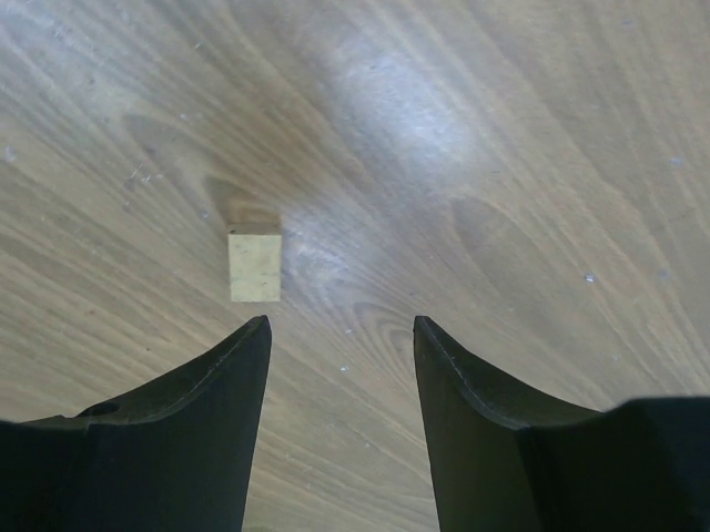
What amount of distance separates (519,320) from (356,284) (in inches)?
3.81

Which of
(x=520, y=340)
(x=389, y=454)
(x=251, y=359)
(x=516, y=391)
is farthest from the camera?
(x=389, y=454)

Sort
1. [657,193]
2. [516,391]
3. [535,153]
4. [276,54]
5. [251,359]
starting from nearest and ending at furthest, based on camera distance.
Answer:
[516,391] → [251,359] → [276,54] → [535,153] → [657,193]

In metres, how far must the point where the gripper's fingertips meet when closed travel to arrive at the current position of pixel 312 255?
0.058

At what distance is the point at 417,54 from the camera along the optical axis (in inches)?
6.53

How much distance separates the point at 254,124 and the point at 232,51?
0.026 meters

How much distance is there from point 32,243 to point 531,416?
0.196 meters

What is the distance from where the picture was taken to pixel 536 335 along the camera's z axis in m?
0.247

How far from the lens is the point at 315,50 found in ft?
0.524

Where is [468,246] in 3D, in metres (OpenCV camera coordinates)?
(0.054, -0.011, 0.211)

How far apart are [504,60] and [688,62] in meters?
0.085

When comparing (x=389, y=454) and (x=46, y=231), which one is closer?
(x=46, y=231)

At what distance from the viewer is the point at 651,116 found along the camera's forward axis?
0.195 m

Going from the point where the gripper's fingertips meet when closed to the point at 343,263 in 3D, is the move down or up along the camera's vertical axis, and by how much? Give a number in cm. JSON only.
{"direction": "up", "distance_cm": 2.2}

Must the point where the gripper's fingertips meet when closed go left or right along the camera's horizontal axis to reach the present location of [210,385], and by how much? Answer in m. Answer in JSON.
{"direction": "left", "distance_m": 0.024}

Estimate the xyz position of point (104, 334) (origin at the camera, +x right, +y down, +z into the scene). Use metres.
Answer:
(-0.118, 0.031, 0.201)

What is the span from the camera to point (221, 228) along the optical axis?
0.186 metres

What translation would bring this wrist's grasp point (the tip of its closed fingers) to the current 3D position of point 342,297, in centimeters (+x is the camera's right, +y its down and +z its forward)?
(-0.2, -0.5, 6.4)

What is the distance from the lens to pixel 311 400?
24.2 centimetres

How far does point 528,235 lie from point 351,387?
124 millimetres

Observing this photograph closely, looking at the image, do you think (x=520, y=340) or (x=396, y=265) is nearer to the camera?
(x=396, y=265)

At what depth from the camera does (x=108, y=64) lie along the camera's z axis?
0.494ft

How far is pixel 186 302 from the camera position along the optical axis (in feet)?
0.656

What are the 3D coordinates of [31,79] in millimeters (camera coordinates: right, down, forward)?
(-113, -65, 149)

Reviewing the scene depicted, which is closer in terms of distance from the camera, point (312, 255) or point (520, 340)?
point (312, 255)

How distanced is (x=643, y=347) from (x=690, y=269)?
55 mm

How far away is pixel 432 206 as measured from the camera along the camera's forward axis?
198mm
